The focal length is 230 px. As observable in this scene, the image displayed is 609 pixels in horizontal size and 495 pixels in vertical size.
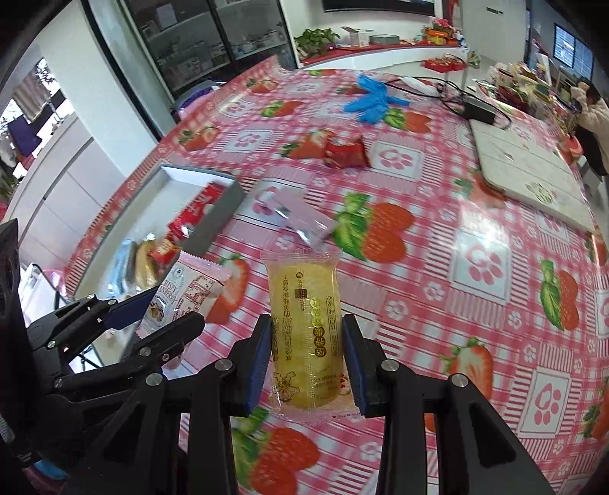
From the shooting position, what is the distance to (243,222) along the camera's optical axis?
0.886ft

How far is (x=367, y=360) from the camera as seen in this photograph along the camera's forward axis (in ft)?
0.275

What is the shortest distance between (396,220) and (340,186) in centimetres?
8.0

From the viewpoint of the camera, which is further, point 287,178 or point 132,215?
point 132,215

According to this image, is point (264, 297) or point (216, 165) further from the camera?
point (216, 165)

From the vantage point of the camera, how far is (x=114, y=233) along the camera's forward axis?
0.296 meters

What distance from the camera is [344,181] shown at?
0.272 meters

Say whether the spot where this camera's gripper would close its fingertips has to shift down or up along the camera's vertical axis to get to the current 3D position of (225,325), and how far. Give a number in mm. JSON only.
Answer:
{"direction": "down", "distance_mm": 27}

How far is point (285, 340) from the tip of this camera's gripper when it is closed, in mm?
21

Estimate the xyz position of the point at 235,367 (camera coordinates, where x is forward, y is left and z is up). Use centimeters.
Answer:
(7.6, 2.6, -3.9)

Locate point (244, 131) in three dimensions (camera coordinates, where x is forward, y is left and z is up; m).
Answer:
(0.386, 0.118, 0.243)

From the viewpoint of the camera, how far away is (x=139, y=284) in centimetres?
24.2

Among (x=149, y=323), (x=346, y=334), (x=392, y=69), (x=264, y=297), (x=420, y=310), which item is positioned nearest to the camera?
(x=346, y=334)

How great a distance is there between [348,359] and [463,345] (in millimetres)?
138

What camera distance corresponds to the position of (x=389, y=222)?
0.761 ft

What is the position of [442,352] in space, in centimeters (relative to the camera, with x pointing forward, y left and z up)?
(16.4, -11.4, -7.7)

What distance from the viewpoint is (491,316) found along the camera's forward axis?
0.540 feet

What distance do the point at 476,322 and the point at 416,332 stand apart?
0.203 ft

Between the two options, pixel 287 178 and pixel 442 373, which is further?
pixel 287 178

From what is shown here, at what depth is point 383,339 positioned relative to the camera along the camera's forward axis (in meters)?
0.181

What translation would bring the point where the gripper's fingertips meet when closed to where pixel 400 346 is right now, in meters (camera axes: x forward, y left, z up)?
(0.045, -0.077, -0.035)

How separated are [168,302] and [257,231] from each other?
0.459ft

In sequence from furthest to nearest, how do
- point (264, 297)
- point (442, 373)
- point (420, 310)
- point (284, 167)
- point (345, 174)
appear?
point (284, 167), point (345, 174), point (264, 297), point (420, 310), point (442, 373)

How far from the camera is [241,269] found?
0.241m

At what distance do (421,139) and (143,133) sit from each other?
1.263 meters

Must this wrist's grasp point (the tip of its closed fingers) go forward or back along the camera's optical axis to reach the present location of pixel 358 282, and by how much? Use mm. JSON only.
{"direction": "forward", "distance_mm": 80}

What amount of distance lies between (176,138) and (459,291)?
1.711ft
